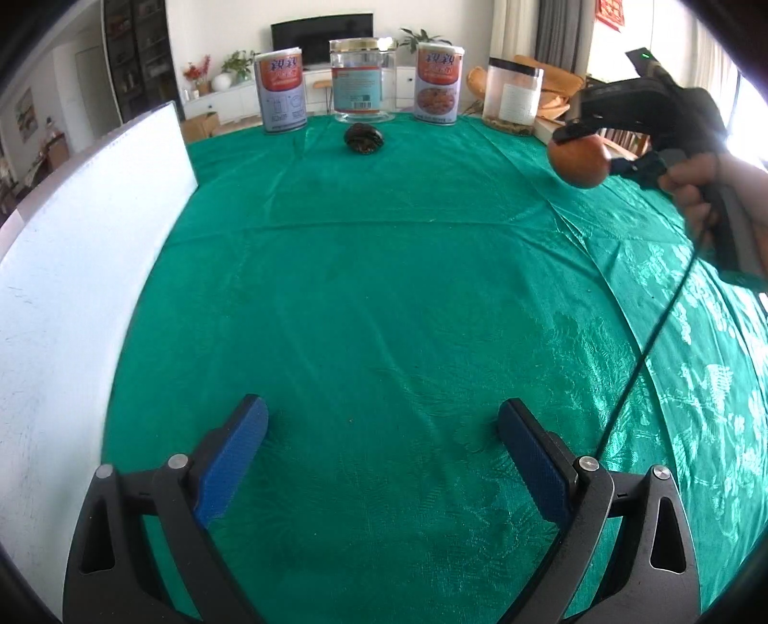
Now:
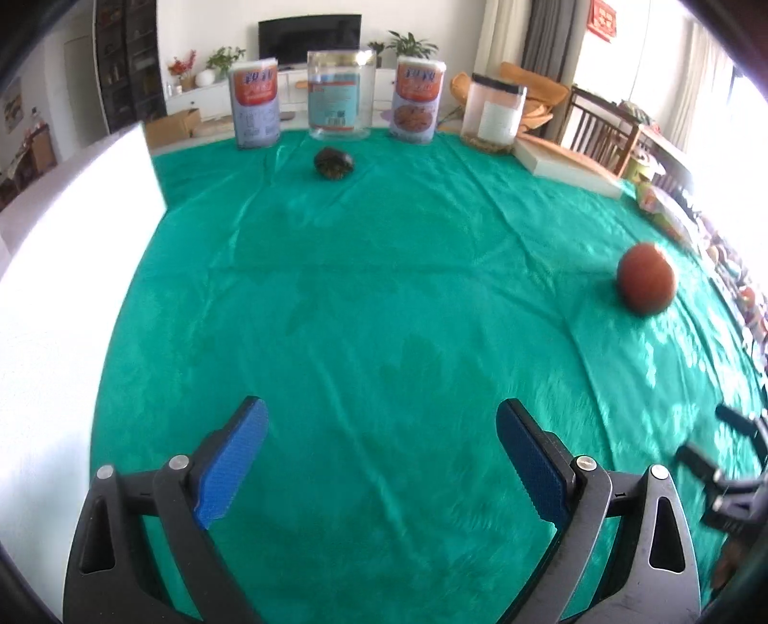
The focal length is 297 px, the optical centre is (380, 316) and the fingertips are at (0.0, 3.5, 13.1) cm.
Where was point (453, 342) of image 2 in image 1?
[494, 288]
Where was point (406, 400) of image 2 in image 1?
[451, 340]
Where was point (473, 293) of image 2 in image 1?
[509, 245]
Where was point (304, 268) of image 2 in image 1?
[341, 224]
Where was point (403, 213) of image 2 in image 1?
[434, 180]
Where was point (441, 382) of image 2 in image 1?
[485, 325]
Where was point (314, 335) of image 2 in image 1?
[355, 282]
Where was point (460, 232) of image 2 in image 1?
[491, 195]
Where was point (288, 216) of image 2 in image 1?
[322, 184]
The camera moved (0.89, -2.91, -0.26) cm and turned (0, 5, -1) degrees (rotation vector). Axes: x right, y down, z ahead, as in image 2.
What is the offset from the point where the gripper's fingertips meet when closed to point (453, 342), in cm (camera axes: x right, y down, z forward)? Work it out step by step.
Same point in image 1: (494, 288)
Lens distortion: small
With the camera's turn undone = (494, 288) rotated by (0, -5, 1) degrees = (466, 291)
Disparity in y = 291 − 342 = -51 px
Pixels from centre = 291 − 316 = -25 px
Depth = (focal length × move down − pixels from centre × move ahead) / disparity = (297 × (-2.91) − (-25) × (-0.26)) / (-51) = (-864.27 − 6.5) / (-51) = -870.77 / (-51) = 17.1 cm
Right of the camera = (x − centre x) × depth / focal length = (453 − 380) × 17.1 / 297 = 4.2 cm
Down from the camera = (y − centre y) × depth / focal length = (342 − 316) × 17.1 / 297 = 1.5 cm
From the fingertips = (right, down, depth) − fingertips = (4.2, 1.5, 17.1) − (0.0, 3.5, 13.1) = (4.2, -2.0, 4.0) cm
If I closed now, would that point be between the fingertips? no
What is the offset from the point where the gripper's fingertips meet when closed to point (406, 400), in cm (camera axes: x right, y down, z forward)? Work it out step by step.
Same point in image 1: (451, 340)
Lens distortion: small
With the camera's turn undone = (451, 340) rotated by (0, -5, 1) degrees = (424, 341)
Disparity in y = 341 − 400 = -59 px
Pixels from centre = 341 − 316 = 25 px
Depth = (focal length × move down − pixels from centre × move ahead) / disparity = (297 × (-2.91) − 25 × (-0.26)) / (-59) = (-864.27 − (-6.5)) / (-59) = -857.77 / (-59) = 14.5 cm
Right of the camera = (x − centre x) × depth / focal length = (406 − 380) × 14.5 / 297 = 1.3 cm
Down from the camera = (y − centre y) × depth / focal length = (400 − 316) × 14.5 / 297 = 4.1 cm
From the fingertips = (right, down, depth) − fingertips = (1.3, 4.1, 14.5) − (0.0, 3.5, 13.1) = (1.3, 0.6, 1.4) cm
If I closed now, would that point be between the fingertips? maybe
